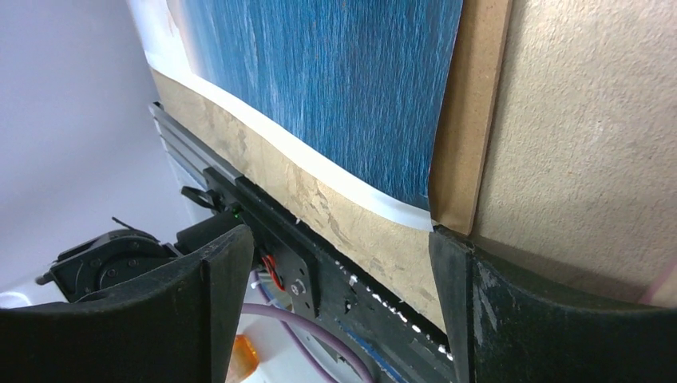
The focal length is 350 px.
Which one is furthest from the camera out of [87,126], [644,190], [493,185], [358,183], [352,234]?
[87,126]

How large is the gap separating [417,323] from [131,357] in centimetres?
15.6

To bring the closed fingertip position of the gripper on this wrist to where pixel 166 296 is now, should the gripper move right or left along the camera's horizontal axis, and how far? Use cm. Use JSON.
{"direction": "left", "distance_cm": 3.9}

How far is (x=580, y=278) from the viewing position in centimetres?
10.9

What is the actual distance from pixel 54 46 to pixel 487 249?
0.514 m

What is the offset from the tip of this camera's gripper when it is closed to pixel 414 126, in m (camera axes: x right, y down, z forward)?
(0.028, -0.042, -0.018)

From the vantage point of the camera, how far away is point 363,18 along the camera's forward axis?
12.9cm

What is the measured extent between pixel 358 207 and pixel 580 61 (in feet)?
0.406

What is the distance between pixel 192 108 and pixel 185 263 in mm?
297

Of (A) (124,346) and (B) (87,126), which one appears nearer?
(A) (124,346)

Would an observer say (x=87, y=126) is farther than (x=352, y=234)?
Yes

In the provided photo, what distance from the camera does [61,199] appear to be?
1.537ft

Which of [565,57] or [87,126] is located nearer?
[565,57]

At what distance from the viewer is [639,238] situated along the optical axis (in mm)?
91

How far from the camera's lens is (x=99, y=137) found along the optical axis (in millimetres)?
469

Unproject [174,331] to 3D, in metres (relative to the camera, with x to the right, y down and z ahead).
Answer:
(-0.040, 0.032, 0.081)

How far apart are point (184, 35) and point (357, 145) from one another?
207mm

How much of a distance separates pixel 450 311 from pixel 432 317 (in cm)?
6.3

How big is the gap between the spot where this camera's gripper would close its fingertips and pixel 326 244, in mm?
99

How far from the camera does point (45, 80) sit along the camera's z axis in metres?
0.408

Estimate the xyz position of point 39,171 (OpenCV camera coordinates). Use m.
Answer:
(-0.393, -0.034, 0.440)

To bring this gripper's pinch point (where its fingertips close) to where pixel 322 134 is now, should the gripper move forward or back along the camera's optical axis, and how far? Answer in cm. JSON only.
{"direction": "forward", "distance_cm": 3.5}

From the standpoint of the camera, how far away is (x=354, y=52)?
0.140 metres

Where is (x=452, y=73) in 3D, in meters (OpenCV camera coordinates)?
(0.035, -0.040, 0.112)

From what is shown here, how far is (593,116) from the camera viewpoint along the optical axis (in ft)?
0.288

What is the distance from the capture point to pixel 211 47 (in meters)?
0.249

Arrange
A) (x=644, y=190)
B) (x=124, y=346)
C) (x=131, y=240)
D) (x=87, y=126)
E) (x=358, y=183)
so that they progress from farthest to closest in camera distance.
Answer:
1. (x=87, y=126)
2. (x=131, y=240)
3. (x=358, y=183)
4. (x=644, y=190)
5. (x=124, y=346)
